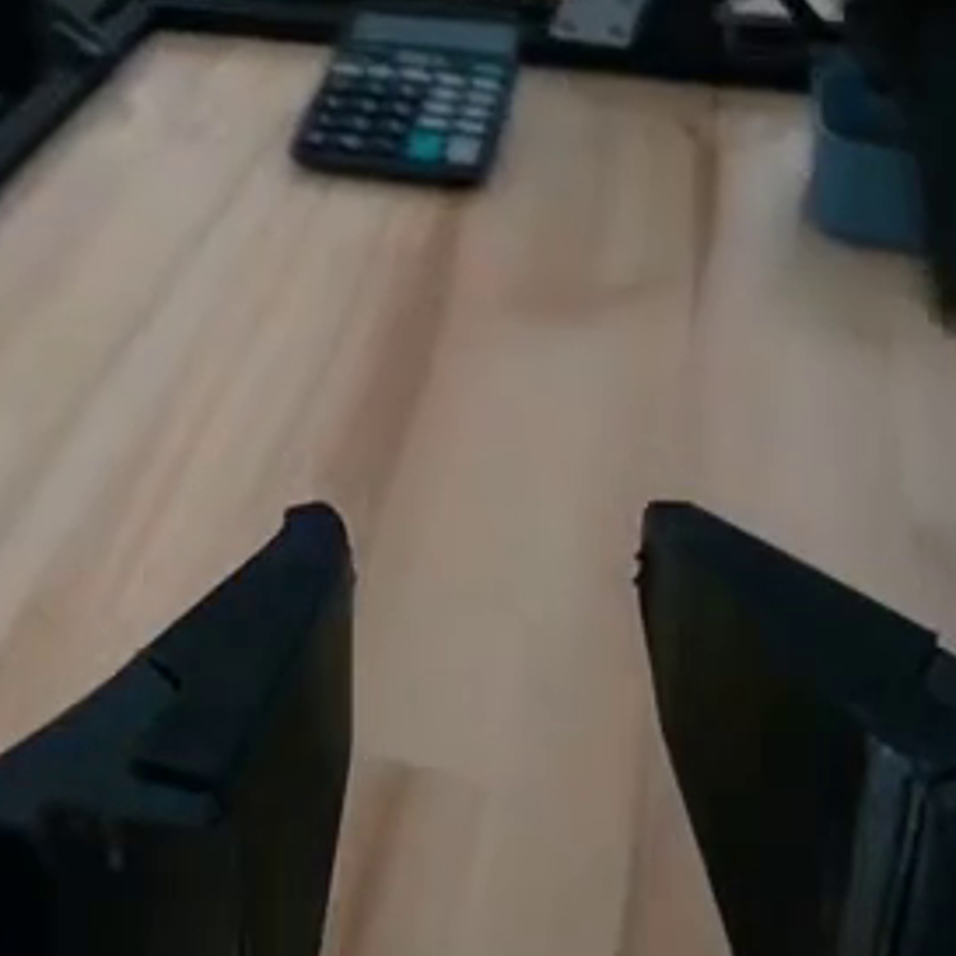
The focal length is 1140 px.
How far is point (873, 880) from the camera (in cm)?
6.3
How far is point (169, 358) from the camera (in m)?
0.535
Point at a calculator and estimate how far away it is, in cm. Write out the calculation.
Location: (411, 89)
Edge pixels: (320, 86), (508, 108)
Size in the image = √((508 − 320)² + (108 − 86)²) = 189 px
Actual size ≈ 11.5 cm
Depth = focal length × actual size / size in the image = 1140 × 11.5 / 189 = 69.4 cm
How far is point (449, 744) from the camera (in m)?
0.381
